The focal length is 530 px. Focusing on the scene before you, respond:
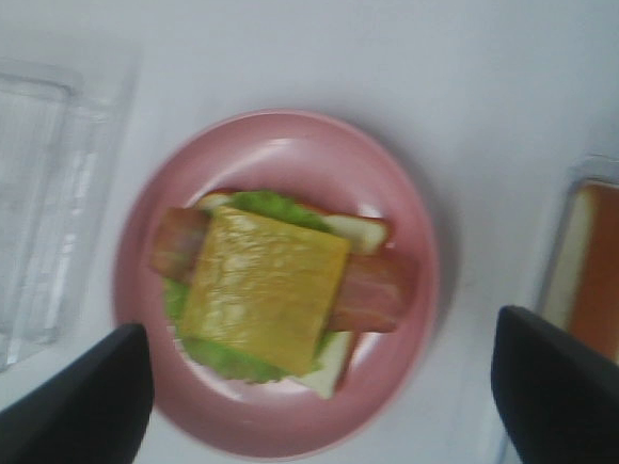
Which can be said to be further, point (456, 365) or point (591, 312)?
point (456, 365)

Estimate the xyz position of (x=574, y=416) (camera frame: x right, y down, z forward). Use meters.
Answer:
(0.043, 0.030, 0.089)

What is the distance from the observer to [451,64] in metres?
0.331

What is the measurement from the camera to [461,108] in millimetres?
330

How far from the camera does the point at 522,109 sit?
0.321m

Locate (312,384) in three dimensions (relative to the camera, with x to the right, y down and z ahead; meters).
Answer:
(0.002, 0.091, 0.321)

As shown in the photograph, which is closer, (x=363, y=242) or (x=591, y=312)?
(x=591, y=312)

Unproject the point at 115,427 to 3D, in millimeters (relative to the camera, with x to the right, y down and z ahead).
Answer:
(-36, 37, 102)

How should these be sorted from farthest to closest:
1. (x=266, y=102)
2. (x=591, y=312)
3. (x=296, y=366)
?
(x=266, y=102)
(x=296, y=366)
(x=591, y=312)

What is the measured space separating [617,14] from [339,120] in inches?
6.73

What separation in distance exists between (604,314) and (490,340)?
15.2 cm

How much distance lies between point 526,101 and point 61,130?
1.049 feet

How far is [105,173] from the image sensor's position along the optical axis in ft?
1.257

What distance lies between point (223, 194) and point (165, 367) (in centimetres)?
11.8

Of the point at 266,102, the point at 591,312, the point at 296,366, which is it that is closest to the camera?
the point at 591,312

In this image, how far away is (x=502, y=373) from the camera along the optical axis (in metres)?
0.116

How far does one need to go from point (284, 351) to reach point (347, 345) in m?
0.038

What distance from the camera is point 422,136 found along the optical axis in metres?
0.336

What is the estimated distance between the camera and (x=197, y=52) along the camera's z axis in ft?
1.222

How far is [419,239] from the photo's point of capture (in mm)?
316

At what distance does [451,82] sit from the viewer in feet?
1.087

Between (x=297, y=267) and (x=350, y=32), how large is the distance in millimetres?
160
